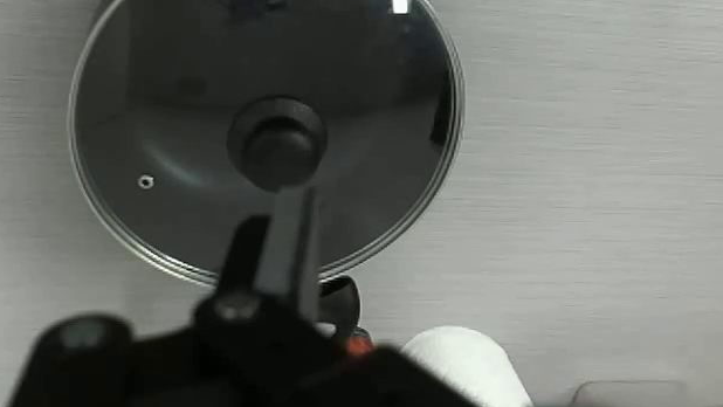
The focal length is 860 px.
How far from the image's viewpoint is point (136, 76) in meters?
0.52

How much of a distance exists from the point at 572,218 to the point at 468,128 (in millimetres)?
140

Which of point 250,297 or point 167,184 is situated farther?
point 167,184

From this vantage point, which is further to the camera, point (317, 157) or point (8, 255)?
point (8, 255)

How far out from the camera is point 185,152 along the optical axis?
0.56m

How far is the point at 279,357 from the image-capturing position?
10.8 centimetres

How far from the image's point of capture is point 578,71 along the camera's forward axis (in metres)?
0.69

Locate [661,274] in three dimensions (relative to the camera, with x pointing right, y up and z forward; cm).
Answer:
(28.5, -6.6, 81.4)

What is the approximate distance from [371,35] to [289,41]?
0.05 m

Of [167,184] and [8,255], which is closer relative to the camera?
[167,184]

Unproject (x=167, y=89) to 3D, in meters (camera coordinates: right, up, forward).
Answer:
(-0.120, 0.071, 0.533)

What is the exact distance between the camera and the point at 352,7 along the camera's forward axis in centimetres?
51.4

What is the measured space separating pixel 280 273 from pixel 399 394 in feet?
0.13

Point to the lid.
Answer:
(165, 63)

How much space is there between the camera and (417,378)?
0.10 meters

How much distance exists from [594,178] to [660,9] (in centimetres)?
15.6

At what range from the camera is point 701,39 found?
68.8 cm

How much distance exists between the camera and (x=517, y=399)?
2.406 feet
